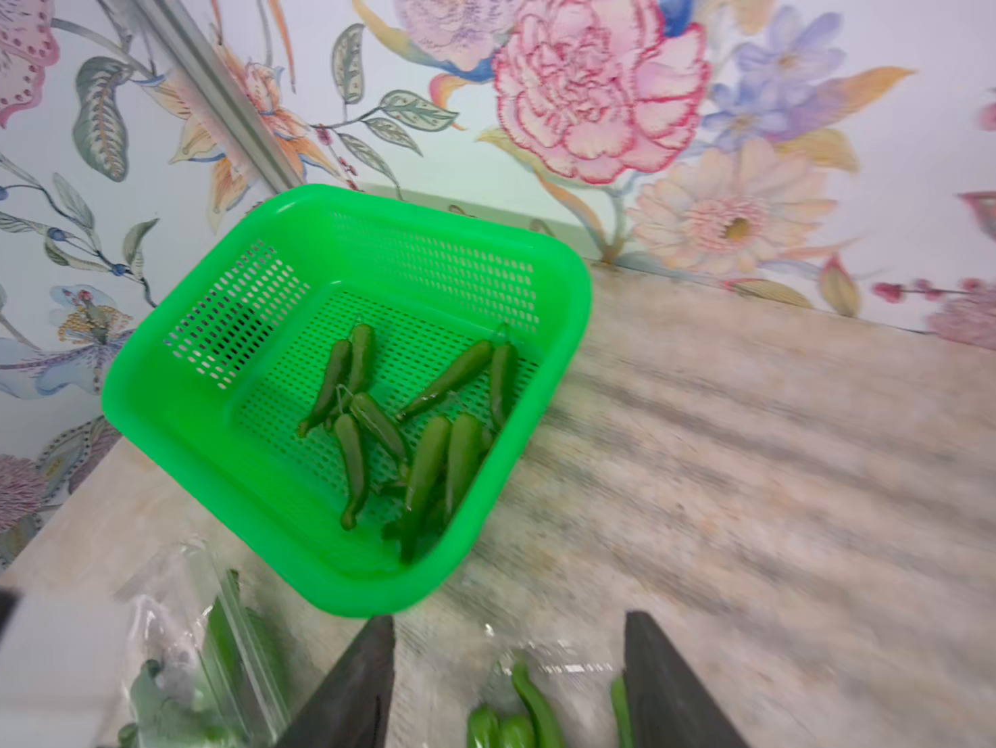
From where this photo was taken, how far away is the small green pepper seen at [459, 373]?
The z-distance from the camera to the small green pepper seen at [459, 373] is 15.5in.

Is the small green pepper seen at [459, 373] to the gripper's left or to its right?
For alignment with the small green pepper seen at [459, 373], the direction of travel is left.

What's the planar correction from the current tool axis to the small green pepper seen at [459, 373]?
The alignment correction needed for the small green pepper seen at [459, 373] in the gripper's own frame is 1.8in left and 3.0in down.

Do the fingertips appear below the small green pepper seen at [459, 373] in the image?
Yes.

